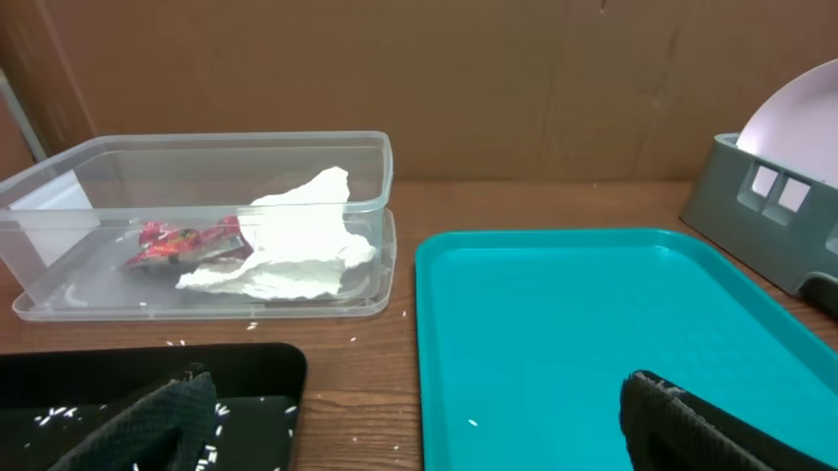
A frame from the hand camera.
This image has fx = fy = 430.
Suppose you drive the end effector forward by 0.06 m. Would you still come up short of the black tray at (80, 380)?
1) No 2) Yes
2
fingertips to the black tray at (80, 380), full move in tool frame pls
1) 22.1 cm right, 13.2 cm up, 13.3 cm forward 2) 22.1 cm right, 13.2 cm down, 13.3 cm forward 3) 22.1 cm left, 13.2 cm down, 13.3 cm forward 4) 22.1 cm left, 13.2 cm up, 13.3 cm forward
3
